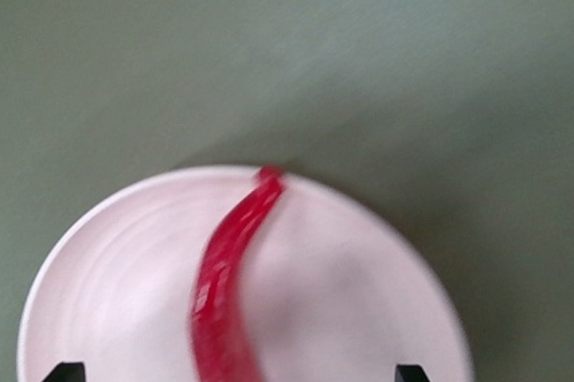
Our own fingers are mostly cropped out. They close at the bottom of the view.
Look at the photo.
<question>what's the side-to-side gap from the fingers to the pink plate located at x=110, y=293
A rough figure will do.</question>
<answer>3 in to the left.</answer>
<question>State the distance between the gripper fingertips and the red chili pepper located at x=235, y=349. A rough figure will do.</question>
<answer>3 in.</answer>
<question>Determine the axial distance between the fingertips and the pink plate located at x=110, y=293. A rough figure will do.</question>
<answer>3 in.</answer>
